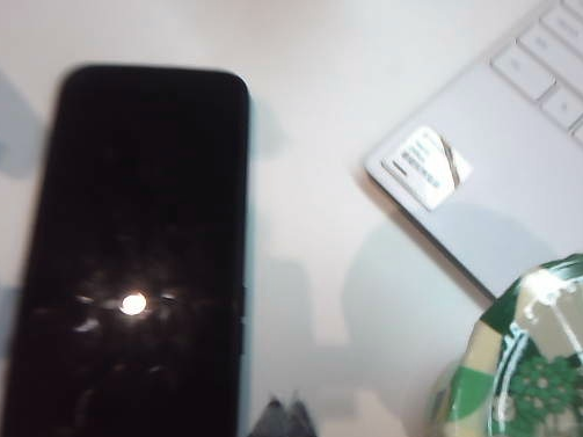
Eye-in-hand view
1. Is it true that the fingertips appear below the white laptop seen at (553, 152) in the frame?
yes
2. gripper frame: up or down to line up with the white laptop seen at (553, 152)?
down
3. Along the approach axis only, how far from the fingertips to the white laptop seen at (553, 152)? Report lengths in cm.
15 cm
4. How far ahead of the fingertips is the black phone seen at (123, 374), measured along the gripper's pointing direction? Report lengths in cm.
6 cm
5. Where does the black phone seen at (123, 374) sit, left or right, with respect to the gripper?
left
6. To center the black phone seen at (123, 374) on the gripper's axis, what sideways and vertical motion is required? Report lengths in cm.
7 cm to the left, then 7 cm down
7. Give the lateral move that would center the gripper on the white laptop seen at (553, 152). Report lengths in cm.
10 cm to the right
